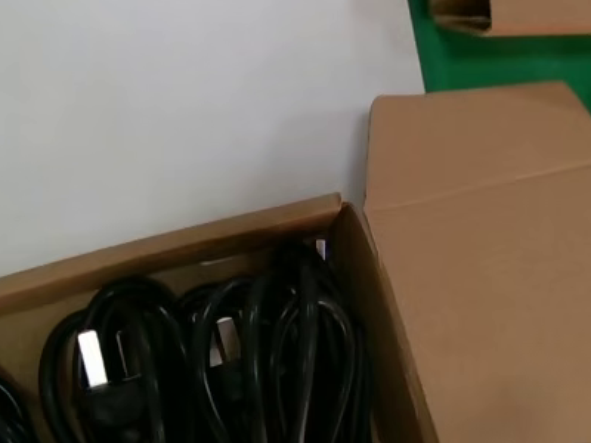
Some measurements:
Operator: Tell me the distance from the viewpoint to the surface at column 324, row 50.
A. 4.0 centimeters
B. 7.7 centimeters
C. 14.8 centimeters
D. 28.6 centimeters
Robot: D. 28.6 centimeters
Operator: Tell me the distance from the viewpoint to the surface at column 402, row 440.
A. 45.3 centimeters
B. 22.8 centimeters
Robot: B. 22.8 centimeters
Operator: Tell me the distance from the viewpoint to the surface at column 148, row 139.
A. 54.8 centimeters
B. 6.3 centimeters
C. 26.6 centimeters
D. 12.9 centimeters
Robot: C. 26.6 centimeters
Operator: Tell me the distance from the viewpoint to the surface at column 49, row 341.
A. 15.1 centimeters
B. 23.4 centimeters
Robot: B. 23.4 centimeters
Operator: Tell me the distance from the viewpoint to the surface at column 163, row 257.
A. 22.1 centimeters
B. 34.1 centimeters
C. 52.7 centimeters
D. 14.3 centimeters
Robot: A. 22.1 centimeters
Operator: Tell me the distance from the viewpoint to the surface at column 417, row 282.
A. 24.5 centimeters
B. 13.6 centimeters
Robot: A. 24.5 centimeters
